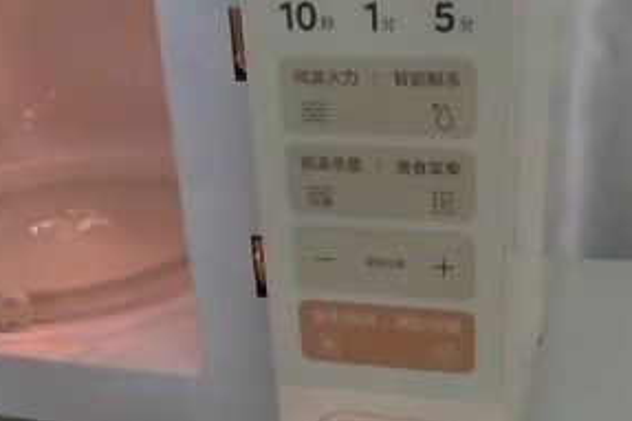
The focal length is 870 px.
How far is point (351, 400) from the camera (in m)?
0.300
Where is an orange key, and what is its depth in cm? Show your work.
Pixel: (388, 336)
Endpoints: (301, 329), (476, 343)
Apparent size = sqrt((476 - 301)^2 + (343 - 329)^2) = 176 px
Physical size ≈ 5.9 cm
Distance = focal length * physical size / apparent size = 870 * 5.9 / 176 = 29.2 cm
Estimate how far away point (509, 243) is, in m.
0.266
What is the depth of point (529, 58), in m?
0.259
